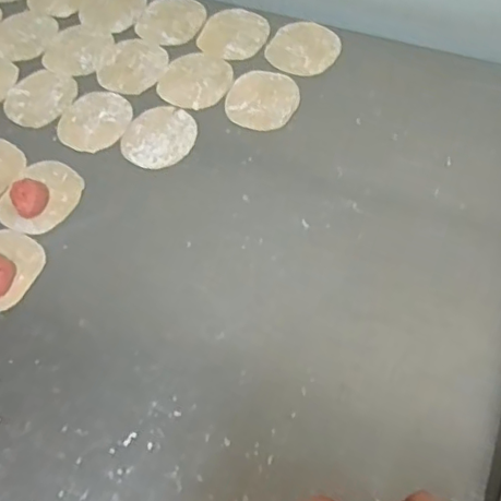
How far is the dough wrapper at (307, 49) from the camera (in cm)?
70.6
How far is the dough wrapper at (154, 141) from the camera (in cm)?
65.4
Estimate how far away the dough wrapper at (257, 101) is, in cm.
67.1
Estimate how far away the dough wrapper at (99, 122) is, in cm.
67.1
